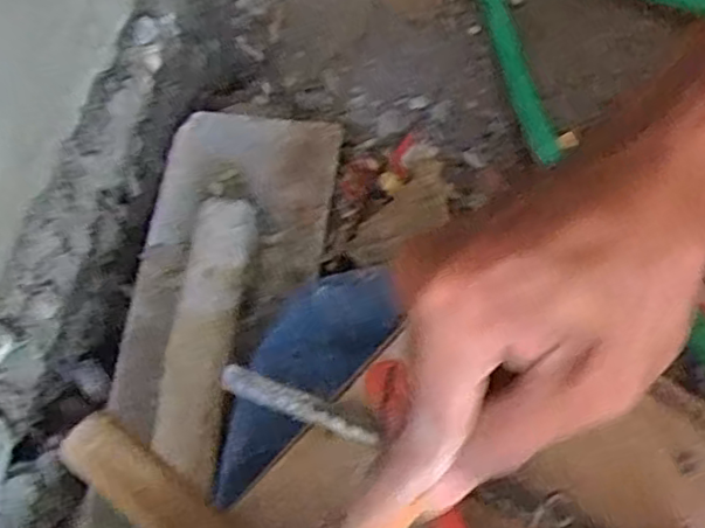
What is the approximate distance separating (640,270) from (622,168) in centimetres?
3.0

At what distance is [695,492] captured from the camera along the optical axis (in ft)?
0.963

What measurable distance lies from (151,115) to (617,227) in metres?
0.399

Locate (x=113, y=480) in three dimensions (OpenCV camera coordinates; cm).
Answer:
(-9.3, 8.5, 28.8)

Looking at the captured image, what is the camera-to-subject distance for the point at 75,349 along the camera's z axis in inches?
17.96

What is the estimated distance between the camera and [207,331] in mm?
409

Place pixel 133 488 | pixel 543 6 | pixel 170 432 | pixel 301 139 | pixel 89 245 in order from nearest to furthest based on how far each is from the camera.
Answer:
pixel 133 488 < pixel 170 432 < pixel 89 245 < pixel 301 139 < pixel 543 6

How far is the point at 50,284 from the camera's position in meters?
0.423

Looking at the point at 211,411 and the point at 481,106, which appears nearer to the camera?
the point at 211,411

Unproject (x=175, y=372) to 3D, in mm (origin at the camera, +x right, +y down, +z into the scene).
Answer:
(-94, 58, 394)

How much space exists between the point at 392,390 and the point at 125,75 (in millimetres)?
316

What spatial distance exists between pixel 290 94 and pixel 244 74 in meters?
0.061

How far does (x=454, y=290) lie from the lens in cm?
19.3

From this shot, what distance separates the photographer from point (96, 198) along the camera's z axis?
46.5 centimetres

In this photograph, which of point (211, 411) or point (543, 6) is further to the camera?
point (543, 6)

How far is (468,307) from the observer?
194mm

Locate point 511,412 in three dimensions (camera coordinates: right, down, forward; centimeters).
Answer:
(4.6, 4.3, 21.3)

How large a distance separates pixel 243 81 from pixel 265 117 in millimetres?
88

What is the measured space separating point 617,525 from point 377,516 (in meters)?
0.117

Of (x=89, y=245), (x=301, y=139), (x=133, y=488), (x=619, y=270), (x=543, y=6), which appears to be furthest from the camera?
(x=543, y=6)

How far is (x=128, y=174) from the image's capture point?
488 millimetres

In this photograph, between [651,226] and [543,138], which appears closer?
[651,226]

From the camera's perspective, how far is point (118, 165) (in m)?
0.469
